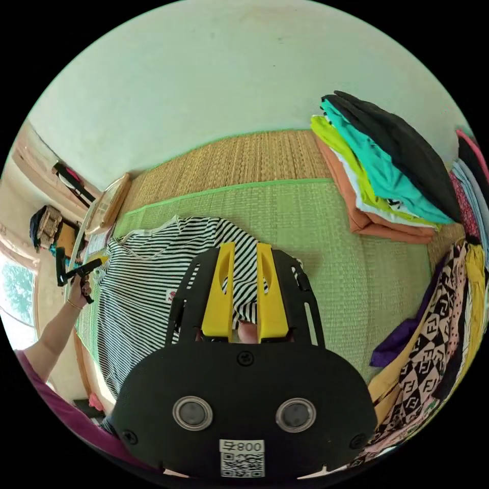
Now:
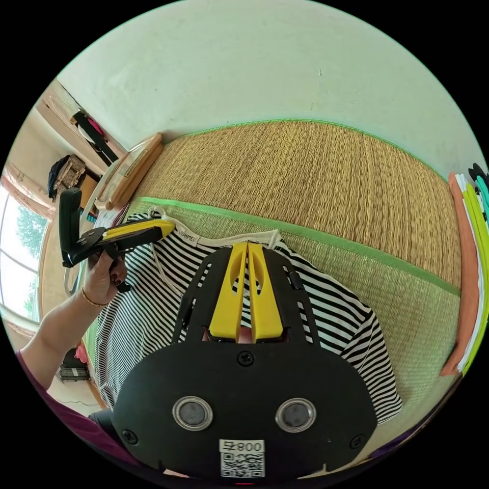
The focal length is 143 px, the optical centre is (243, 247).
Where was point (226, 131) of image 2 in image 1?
[168, 162]
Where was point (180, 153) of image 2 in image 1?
[144, 182]
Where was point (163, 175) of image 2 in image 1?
[136, 198]
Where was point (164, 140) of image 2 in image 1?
[131, 177]
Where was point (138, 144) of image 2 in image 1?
[111, 184]
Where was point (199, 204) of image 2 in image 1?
[159, 203]
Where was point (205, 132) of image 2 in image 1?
[157, 166]
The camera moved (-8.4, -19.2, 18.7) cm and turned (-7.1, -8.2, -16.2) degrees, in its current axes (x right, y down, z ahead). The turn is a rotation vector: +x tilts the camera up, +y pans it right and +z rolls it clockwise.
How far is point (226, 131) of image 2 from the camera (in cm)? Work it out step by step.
In image 1: (168, 162)
Lens distortion: too large to triangulate
Estimated depth ≈ 30.1 cm
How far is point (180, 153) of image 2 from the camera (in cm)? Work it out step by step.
In image 1: (144, 182)
Lens distortion: too large to triangulate
Estimated depth ≈ 34.6 cm
